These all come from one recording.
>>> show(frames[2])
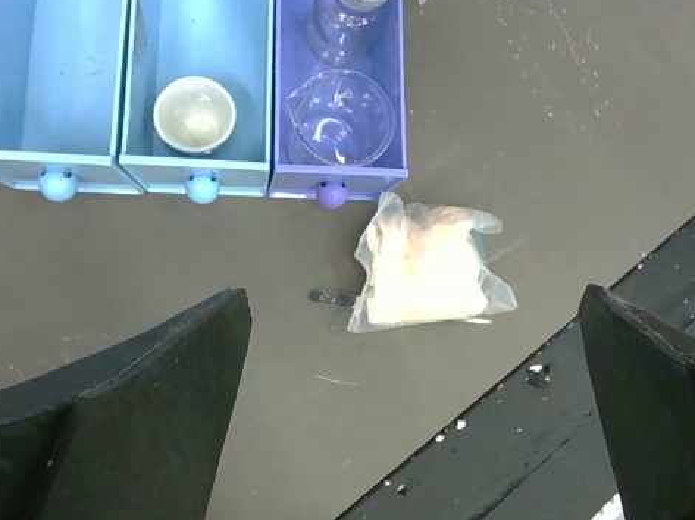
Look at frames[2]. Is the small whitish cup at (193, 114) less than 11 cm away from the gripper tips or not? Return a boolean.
False
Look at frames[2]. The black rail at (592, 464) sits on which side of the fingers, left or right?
Right.
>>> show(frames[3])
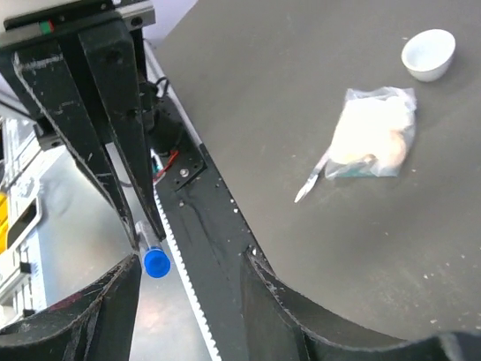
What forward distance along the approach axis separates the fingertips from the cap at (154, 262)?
1.3 cm.
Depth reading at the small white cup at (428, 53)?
35.4 cm.
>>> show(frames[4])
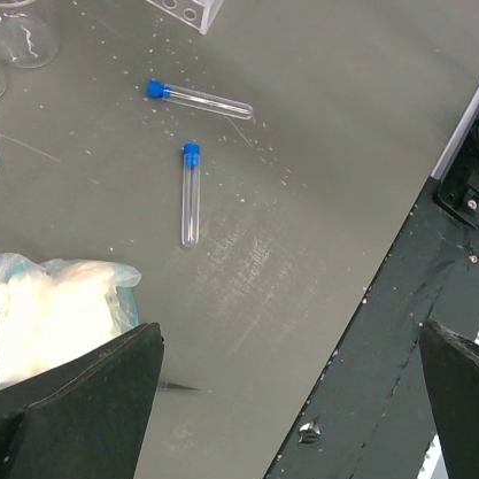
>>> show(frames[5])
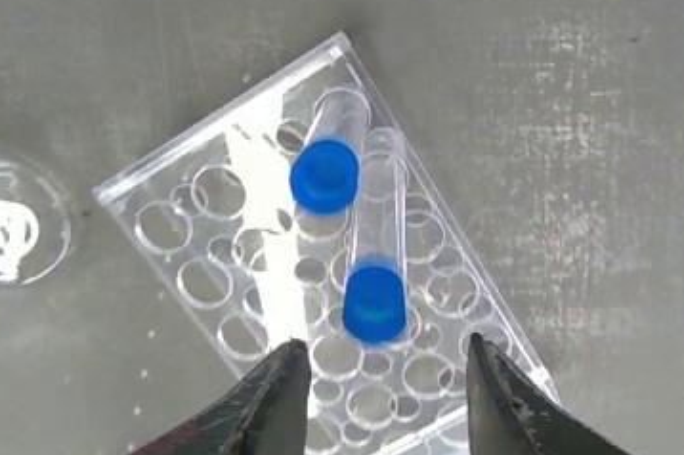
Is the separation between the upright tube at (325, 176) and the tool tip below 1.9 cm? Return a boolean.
False
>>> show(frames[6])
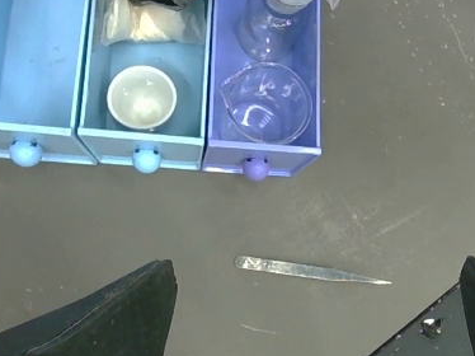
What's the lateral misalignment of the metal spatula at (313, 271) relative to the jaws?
Left by 0.2 cm.
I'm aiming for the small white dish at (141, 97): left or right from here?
Left.
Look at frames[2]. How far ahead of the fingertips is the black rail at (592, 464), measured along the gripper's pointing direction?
5.4 cm.
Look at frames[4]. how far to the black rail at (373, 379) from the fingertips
25.3 cm.
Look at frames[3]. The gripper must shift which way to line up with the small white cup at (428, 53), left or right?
Right.
